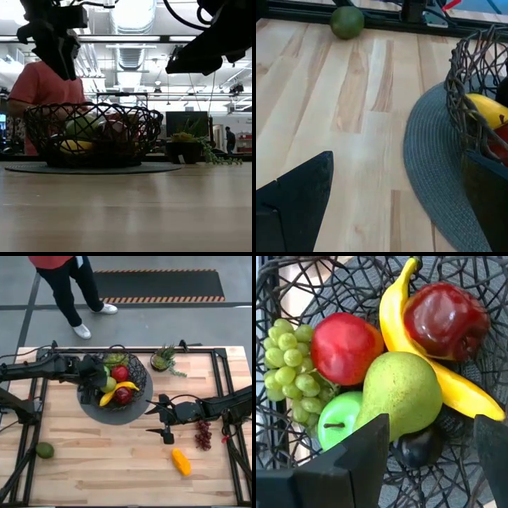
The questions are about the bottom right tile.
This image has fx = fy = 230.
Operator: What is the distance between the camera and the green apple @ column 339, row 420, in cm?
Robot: Roughly 23.2 cm.
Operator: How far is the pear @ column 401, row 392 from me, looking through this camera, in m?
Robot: Looks like 0.183 m.
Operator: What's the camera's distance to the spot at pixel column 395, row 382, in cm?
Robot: Depth: 18.7 cm.
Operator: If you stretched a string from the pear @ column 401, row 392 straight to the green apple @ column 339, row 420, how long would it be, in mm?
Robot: Approximately 81 mm.
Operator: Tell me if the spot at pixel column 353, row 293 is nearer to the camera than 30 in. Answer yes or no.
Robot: Yes
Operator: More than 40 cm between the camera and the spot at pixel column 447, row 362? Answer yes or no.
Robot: No
